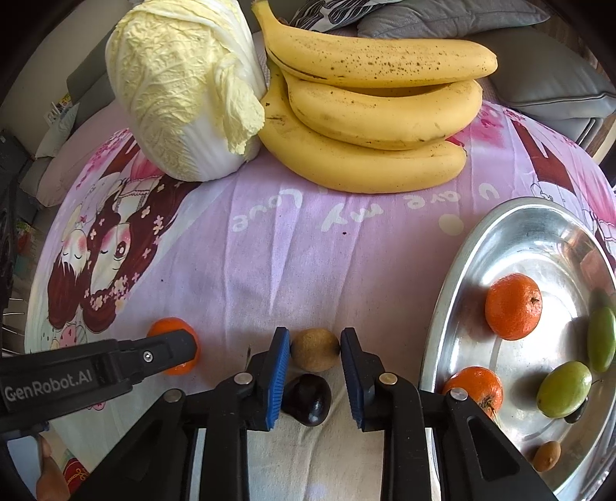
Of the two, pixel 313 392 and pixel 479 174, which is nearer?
pixel 313 392

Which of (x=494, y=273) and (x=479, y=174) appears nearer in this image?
(x=494, y=273)

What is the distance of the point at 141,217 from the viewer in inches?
7.91

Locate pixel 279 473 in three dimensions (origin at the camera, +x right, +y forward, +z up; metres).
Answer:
(-0.021, 0.109, -0.128)

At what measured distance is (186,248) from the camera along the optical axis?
17.5 centimetres

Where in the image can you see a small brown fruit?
(547, 456)

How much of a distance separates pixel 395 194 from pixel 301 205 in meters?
0.073

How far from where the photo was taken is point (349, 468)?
0.105 m

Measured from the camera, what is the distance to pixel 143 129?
0.358 feet

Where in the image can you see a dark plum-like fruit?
(306, 399)

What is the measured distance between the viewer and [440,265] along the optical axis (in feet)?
0.465

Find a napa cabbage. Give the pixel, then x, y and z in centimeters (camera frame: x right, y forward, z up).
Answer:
(185, 89), at (-7.3, 9.1, 10.4)

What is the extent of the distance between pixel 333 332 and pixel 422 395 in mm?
75

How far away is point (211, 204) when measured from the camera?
0.187 m

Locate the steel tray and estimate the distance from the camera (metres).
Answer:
(454, 293), 0.104 metres

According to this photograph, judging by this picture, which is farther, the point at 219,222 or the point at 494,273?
the point at 219,222

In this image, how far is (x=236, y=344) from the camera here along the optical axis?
5.66 inches

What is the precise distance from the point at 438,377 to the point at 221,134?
199 millimetres

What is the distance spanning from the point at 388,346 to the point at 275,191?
0.457 feet

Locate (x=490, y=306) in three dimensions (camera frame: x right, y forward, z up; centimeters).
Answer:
(10.7, 11.2, -2.1)

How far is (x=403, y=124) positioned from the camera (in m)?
0.122
